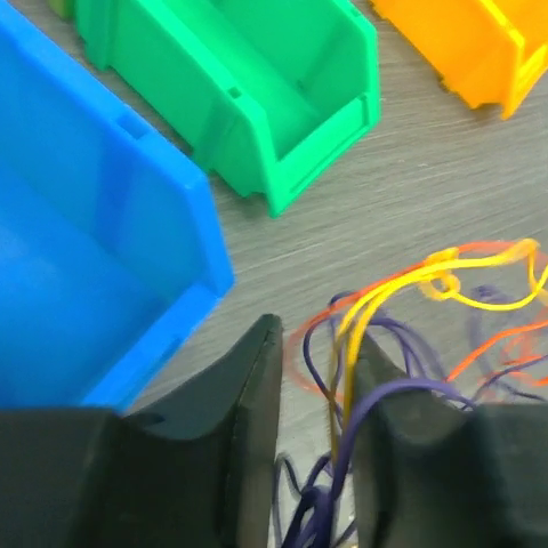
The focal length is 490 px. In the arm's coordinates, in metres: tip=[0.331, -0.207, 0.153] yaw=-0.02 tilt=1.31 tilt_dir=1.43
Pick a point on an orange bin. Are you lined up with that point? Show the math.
Orange bin: pixel (484, 40)
Spot straight below the gripper: (208, 404)
Offset right in the image ≈ 0.183 m
Offset up in the image ≈ 0.291 m
Image right, in the arm's axes = (cos(yaw), sin(yaw)) = (cos(-0.02), sin(-0.02)) = (1.000, -0.020)
Image up, in the arm's axes = (-sin(yaw), cos(yaw)) = (0.020, 1.000)
Move = offset right × image right + offset up × image up = 0.183 × (1.000, -0.020) + 0.291 × (0.020, 1.000) = (0.189, 0.287) m
New position = tip + move = (0.331, -0.207) + (0.189, 0.287) = (0.520, 0.080) m
Length of the move = √(0.189² + 0.287²) = 0.344 m
Lined up (within 0.02 m)? 0.344 ≥ 0.02, so no
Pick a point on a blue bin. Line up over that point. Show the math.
Blue bin: pixel (34, 267)
Spot straight below the gripper: (208, 404)
Offset right in the image ≈ -0.095 m
Offset up in the image ≈ 0.061 m
Image right, in the arm's axes = (cos(yaw), sin(yaw)) = (cos(-0.02), sin(-0.02)) = (1.000, -0.020)
Image up, in the arm's axes = (-sin(yaw), cos(yaw)) = (0.020, 1.000)
Move = offset right × image right + offset up × image up = -0.095 × (1.000, -0.020) + 0.061 × (0.020, 1.000) = (-0.094, 0.063) m
New position = tip + move = (0.331, -0.207) + (-0.094, 0.063) = (0.237, -0.144) m
Length of the move = √((-0.094)² + 0.063²) = 0.113 m
Lined up to begin with (within 0.02 m)? 0.113 ≥ 0.02, so no
